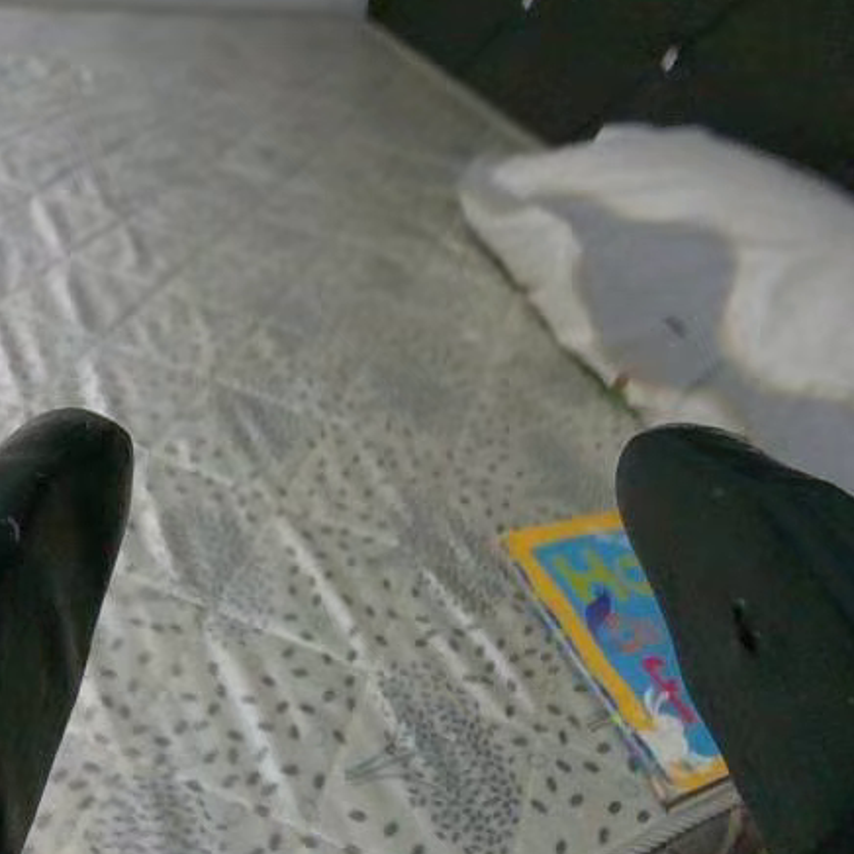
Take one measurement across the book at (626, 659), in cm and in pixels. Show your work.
Real span ≈ 18.8 cm
Opposite edges: (559, 524), (693, 792)
Span in pixels = sqrt((693 - 559)^2 + (792 - 524)^2) = 300 px
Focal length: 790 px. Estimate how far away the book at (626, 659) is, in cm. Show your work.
Depth = focal length * real span / span in pixels = 790 * 18.8 / 300 = 49.5 cm
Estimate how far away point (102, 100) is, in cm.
100.5
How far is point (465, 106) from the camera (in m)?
1.214
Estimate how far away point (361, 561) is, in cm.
52.0
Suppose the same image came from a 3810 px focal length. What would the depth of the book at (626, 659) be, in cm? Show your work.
Depth = focal length * real span / span in pixels = 3810 * 18.8 / 300 = 238.8 cm
